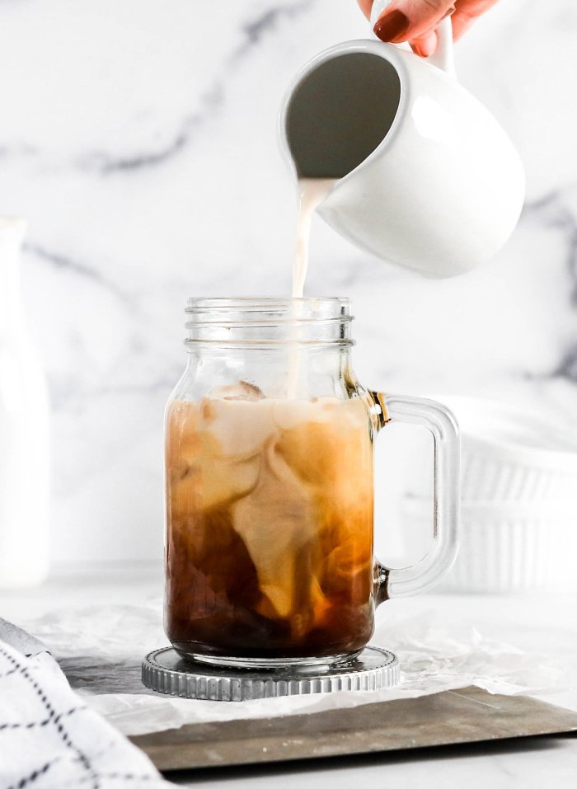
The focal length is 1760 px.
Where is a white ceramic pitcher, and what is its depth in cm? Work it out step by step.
Pixel: (403, 154)
Edges: (309, 63), (497, 251)
Apparent size = √((497 − 309)² + (251 − 63)²) = 266 px
True size ≈ 10.8 cm
Depth = focal length × true size / apparent size = 1760 × 10.8 / 266 = 71.5 cm
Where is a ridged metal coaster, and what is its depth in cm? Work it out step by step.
Pixel: (265, 681)
Edges: (144, 678), (396, 673)
Apparent size = √((396 − 144)² + (678 − 673)²) = 252 px
True size ≈ 9.2 cm
Depth = focal length × true size / apparent size = 1760 × 9.2 / 252 = 64.3 cm
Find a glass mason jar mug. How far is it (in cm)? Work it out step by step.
Pixel: (283, 486)
Edges: (281, 301), (286, 664)
Apparent size = √((286 − 281)² + (664 − 301)²) = 363 px
True size ≈ 13.5 cm
Depth = focal length × true size / apparent size = 1760 × 13.5 / 363 = 65.5 cm
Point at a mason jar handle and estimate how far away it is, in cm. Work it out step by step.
Pixel: (440, 500)
Edges: (424, 591), (429, 400)
Apparent size = √((429 − 424)² + (591 − 400)²) = 191 px
True size ≈ 7.5 cm
Depth = focal length × true size / apparent size = 1760 × 7.5 / 191 = 69.1 cm
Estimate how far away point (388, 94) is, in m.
0.738
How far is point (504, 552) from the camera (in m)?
0.955
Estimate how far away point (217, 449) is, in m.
0.650
